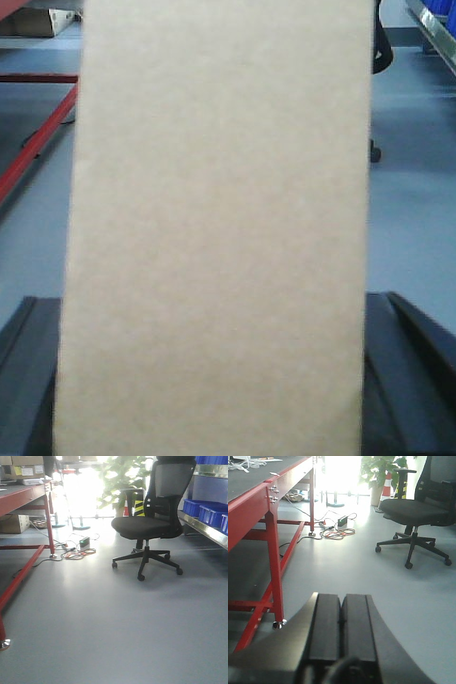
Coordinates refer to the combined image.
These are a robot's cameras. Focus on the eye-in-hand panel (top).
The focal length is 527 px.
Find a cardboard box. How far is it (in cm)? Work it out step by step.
Position in the image: (220, 192)
Edges: (70, 198), (366, 207)
Span in the image = √((366 - 70)² + (207 - 198)²) = 296 px
Real span ≈ 4.6 cm
Depth = focal length × real span / span in the image = 527 × 4.6 / 296 = 8.2 cm
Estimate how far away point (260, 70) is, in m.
0.085
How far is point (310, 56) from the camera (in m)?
0.085
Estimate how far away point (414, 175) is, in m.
1.808
